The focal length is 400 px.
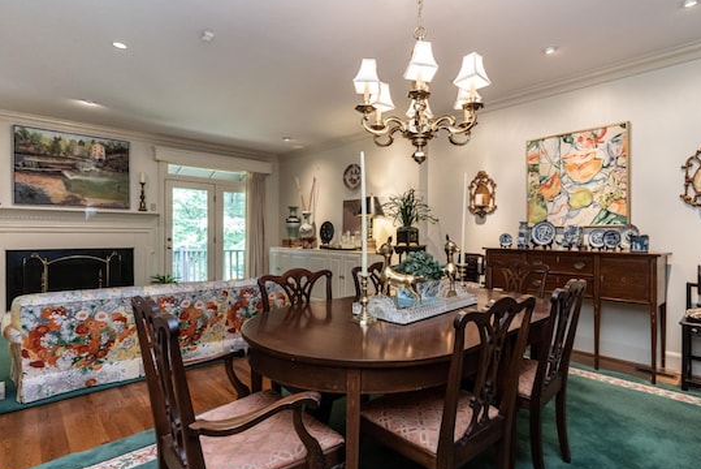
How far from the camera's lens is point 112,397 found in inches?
114

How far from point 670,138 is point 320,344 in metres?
3.30

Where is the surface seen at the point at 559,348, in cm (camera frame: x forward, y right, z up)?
(190, 103, -56)

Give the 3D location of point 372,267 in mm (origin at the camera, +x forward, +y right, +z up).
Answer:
(2865, 166, -237)

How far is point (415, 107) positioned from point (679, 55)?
2.44 metres

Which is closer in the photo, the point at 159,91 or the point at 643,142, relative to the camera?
the point at 643,142

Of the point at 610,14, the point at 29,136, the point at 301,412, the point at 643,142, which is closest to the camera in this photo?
the point at 301,412

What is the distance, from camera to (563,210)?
3637 millimetres

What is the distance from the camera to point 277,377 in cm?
151

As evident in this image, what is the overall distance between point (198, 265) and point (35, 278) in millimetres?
2057

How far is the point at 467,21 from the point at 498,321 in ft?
7.06

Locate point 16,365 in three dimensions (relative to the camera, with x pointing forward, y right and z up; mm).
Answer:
(2958, -2340, -913)

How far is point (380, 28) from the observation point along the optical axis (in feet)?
8.96

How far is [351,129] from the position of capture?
18.4 ft

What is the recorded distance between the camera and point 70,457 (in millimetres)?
2162

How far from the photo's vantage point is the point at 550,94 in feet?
12.2

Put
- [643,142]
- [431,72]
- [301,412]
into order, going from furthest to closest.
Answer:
[643,142] → [431,72] → [301,412]

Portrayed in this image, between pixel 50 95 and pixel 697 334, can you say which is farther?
pixel 50 95

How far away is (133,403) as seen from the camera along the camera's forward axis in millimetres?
2812

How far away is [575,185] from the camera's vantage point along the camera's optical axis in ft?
11.7

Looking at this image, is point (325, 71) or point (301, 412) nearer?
point (301, 412)

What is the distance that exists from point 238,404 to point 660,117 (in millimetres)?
3705

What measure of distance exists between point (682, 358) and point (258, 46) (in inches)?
156
